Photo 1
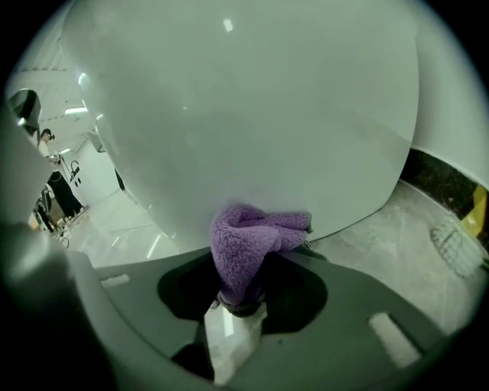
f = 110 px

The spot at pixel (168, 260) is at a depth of 0.056 metres.
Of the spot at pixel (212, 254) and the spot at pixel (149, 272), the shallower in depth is the spot at pixel (149, 272).
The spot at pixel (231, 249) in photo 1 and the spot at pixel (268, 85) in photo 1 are 0.115 metres apart.
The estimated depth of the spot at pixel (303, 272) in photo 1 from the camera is 0.051 metres.
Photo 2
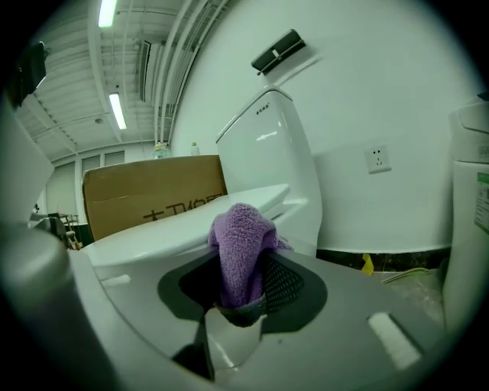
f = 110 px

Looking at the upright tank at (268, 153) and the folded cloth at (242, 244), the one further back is the upright tank.
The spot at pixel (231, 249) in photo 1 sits 0.063 metres from the camera.
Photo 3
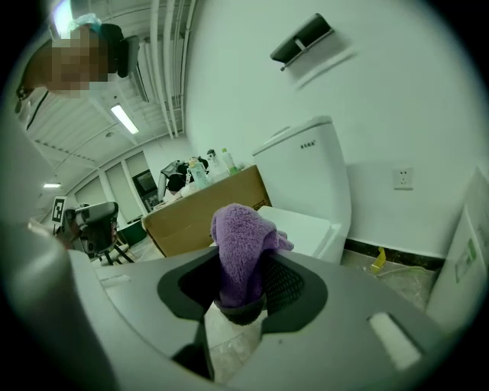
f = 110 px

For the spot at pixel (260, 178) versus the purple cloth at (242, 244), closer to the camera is the purple cloth at (242, 244).
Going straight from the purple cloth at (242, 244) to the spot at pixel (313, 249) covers 0.264 metres.
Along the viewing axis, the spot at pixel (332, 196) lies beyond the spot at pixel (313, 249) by 0.046 metres.
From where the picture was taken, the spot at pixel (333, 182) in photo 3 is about 0.279 metres away.
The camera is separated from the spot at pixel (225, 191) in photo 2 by 0.569 metres.
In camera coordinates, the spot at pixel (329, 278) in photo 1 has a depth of 0.042 metres.
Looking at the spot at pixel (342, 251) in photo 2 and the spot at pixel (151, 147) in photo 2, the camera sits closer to the spot at pixel (342, 251) in photo 2.
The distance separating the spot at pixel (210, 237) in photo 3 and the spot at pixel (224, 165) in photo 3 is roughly 1.384 metres.
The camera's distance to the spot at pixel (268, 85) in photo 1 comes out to 0.066 metres.
